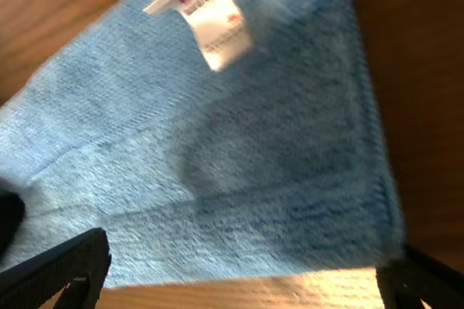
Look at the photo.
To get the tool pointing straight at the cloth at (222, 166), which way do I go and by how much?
left 0.8 centimeters, then up 2.0 centimeters

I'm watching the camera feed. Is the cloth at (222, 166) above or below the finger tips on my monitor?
above

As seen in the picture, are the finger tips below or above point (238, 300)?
above

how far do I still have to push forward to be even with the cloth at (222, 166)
approximately 2.7 centimeters

